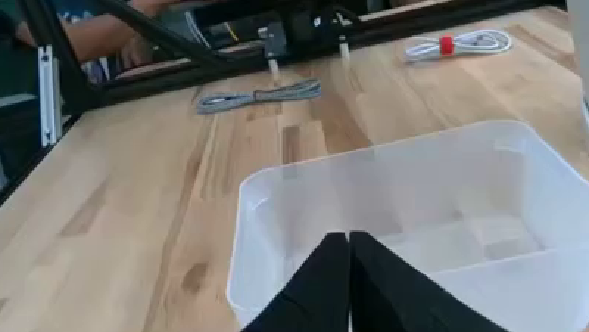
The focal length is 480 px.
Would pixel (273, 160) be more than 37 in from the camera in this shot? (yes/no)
No.
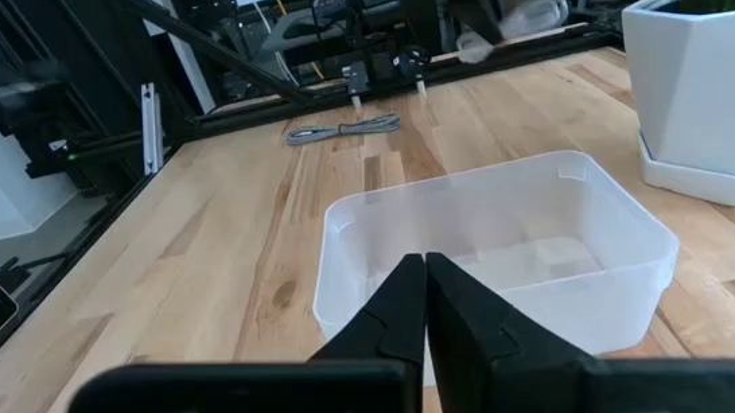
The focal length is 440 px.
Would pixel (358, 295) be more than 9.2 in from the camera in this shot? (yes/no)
Yes.
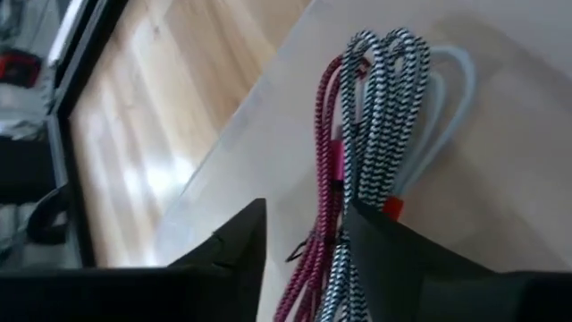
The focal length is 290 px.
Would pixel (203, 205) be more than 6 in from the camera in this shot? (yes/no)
Yes.
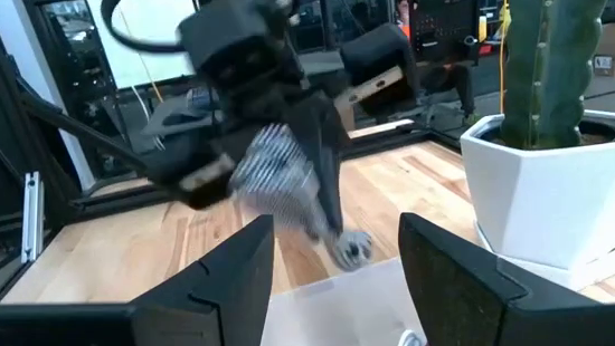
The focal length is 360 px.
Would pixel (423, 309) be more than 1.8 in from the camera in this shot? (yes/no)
Yes.
